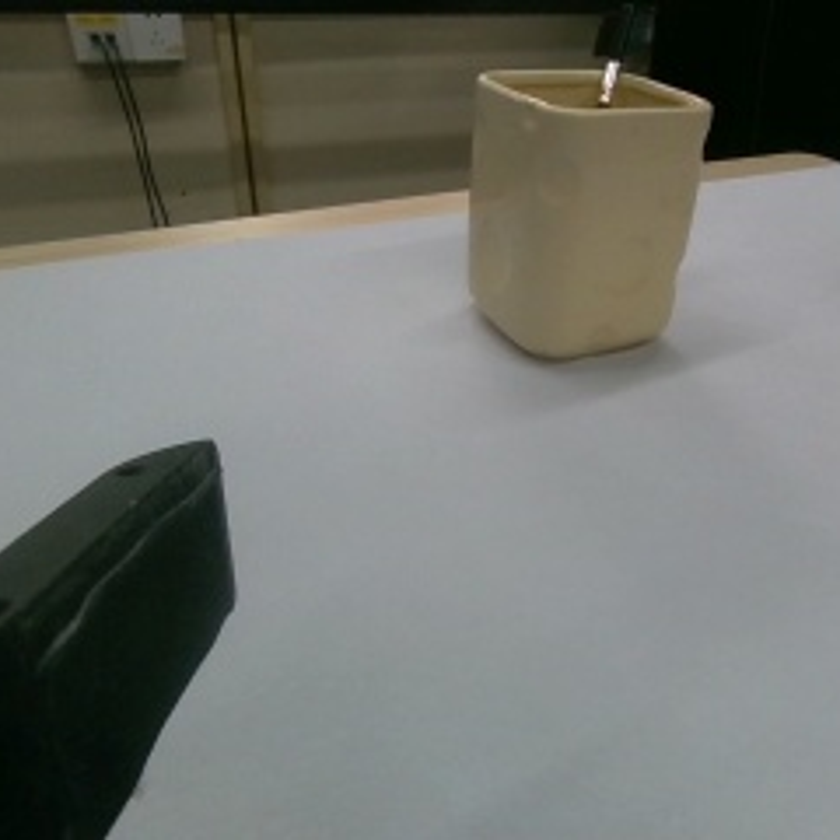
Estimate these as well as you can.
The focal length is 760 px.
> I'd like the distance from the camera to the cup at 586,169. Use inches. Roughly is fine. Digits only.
11
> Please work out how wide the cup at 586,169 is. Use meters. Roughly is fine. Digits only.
0.09
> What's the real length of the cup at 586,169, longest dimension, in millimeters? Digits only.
136
